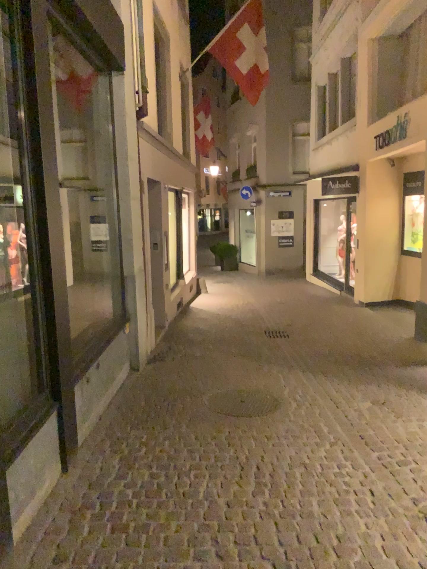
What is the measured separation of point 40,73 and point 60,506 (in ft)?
8.06

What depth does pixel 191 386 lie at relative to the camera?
15.6ft

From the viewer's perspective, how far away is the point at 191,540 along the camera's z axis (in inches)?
93.0

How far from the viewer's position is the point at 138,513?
259 centimetres

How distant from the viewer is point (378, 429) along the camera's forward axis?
3.69 m

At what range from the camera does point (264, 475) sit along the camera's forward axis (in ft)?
9.83

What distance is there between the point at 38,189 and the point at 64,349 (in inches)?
38.6

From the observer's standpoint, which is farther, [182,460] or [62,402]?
[182,460]

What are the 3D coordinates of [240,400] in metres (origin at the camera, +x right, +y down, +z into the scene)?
(0.25, 1.11, 4.35)

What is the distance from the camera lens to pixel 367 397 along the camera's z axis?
4363 mm

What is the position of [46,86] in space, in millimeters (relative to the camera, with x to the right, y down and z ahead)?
(-968, -1119, 2775)

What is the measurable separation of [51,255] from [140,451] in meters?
1.51

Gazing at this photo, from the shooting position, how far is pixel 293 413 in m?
4.06

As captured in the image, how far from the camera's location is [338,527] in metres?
2.47

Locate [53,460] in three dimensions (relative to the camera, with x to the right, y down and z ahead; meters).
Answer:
(-0.98, 1.11, 2.91)

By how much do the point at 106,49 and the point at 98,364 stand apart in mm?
2755

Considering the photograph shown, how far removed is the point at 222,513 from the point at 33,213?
2.01 m

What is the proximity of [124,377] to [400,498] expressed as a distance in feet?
9.77

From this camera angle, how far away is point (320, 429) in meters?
3.73
